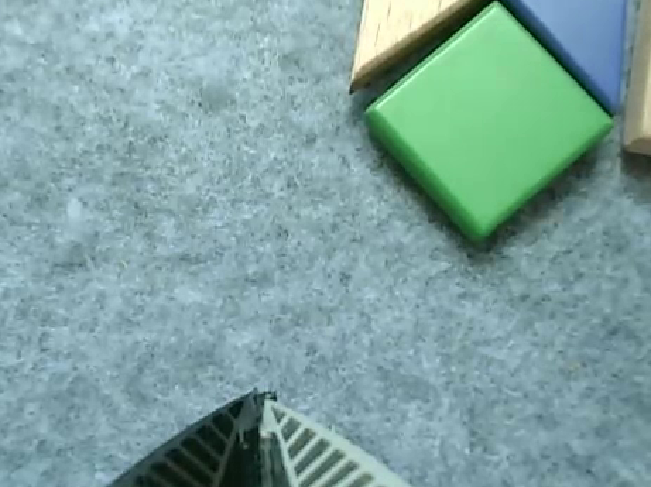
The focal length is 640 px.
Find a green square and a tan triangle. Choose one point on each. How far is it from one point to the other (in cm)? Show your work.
Green square: at (485, 123), depth ~ 12.7 cm
Tan triangle: at (407, 7), depth ~ 12.9 cm
Difference in the image plane ~ 2.8 cm
Depth difference = 12.9 - 12.7 = 0.2 cm
Straight-line distance = sqrt(difference in the image plane**2 + depth difference**2) = sqrt(2.8**2 + 0.2**2) = 2.8 cm
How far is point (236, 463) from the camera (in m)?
0.111
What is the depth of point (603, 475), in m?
0.129
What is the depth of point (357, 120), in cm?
13.7
